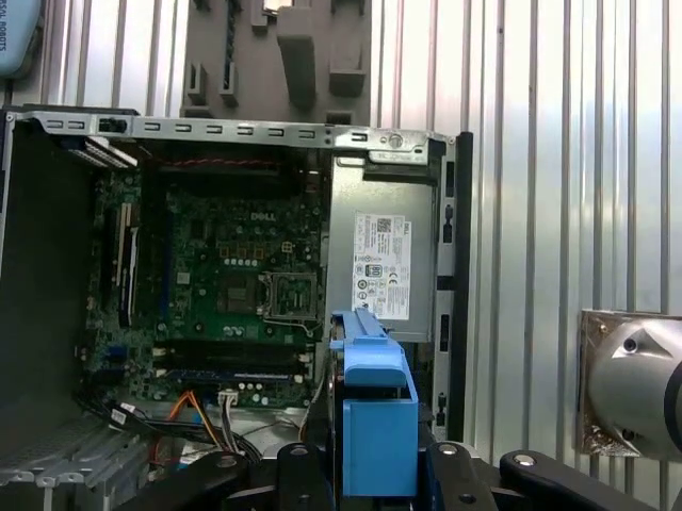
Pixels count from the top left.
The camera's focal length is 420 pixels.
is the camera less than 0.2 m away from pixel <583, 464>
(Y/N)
N.
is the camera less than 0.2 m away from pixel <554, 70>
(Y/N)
N.
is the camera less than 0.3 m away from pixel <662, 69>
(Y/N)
N.
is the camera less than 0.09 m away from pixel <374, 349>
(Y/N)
N.
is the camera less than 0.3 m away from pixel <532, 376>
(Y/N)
N.
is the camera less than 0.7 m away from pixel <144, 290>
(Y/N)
Y.
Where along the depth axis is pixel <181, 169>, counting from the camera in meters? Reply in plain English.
In camera coordinates, pixel <181, 169> has a depth of 0.311 m.
